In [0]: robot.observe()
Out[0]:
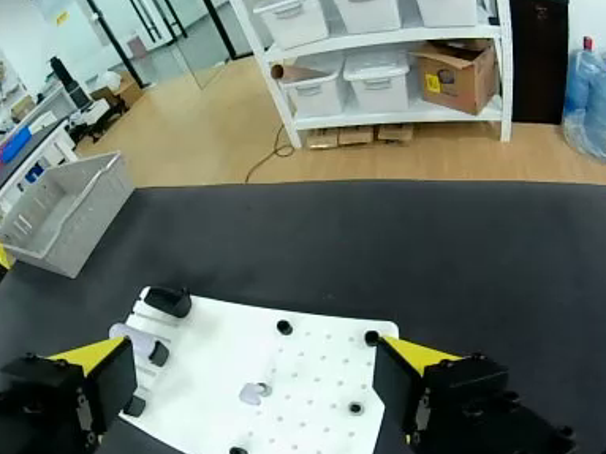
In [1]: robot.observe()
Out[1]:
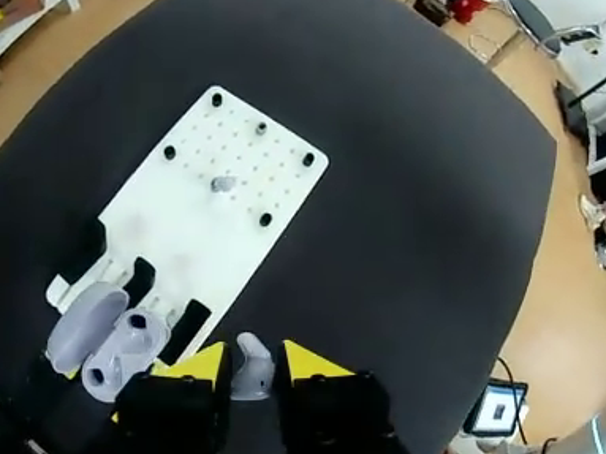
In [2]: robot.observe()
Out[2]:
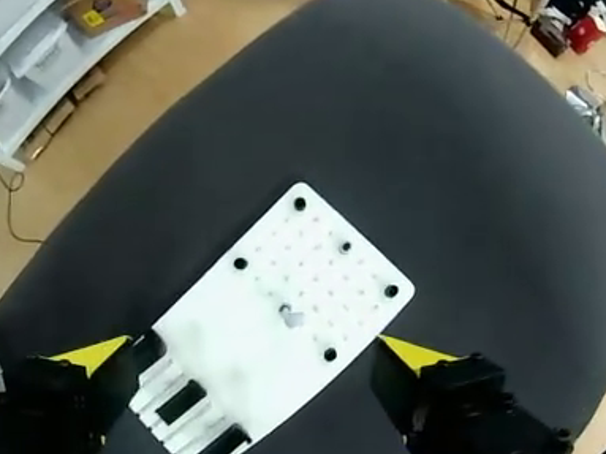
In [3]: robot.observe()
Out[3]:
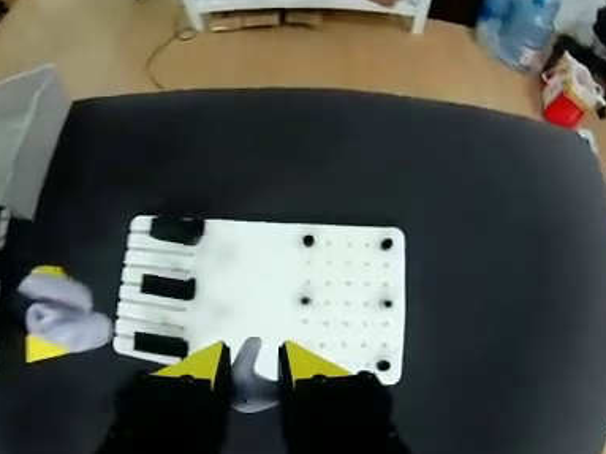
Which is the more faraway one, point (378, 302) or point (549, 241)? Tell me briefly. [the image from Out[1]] Point (549, 241).
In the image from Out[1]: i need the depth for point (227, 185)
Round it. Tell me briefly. 30 cm or so.
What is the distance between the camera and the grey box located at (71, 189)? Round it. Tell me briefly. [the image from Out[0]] It's roughly 64 cm from the lens.
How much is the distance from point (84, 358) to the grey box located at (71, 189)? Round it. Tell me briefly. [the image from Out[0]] About 75 cm, straight-line.
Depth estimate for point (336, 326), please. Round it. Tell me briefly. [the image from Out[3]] Depth: 31 cm.
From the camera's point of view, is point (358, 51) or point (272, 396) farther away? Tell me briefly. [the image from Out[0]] Point (358, 51) is further away.
